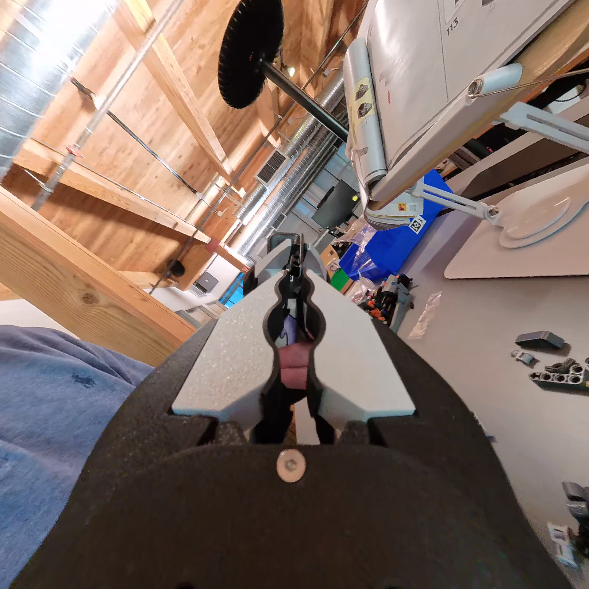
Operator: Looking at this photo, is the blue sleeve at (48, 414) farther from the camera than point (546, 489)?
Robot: Yes.
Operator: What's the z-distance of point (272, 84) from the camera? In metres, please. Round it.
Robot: About 3.56 m.
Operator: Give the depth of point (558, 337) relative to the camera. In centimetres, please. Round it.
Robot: About 19 cm.
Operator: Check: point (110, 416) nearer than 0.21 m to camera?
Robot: No.
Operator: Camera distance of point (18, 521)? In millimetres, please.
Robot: About 166 mm.
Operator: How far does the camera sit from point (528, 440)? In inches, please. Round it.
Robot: About 7 in.
